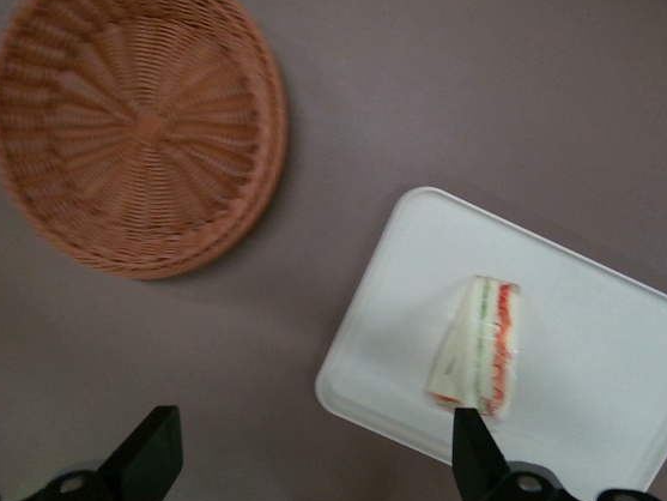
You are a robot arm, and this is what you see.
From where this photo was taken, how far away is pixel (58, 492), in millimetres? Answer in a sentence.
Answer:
Pixel (58, 492) has a depth from the camera of 102 mm.
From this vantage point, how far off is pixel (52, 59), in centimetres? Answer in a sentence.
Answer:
The depth of pixel (52, 59) is 47.8 cm.
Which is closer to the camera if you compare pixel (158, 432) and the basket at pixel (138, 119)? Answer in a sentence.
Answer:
Between pixel (158, 432) and the basket at pixel (138, 119), the one more in the foreground is pixel (158, 432).
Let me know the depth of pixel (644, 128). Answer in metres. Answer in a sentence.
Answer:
The camera sees pixel (644, 128) at a depth of 0.449 m.
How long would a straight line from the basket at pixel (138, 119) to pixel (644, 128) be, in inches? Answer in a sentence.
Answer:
The real-world distance between the basket at pixel (138, 119) and pixel (644, 128) is approximately 20.1 in.
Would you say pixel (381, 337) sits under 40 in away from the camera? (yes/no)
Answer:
Yes
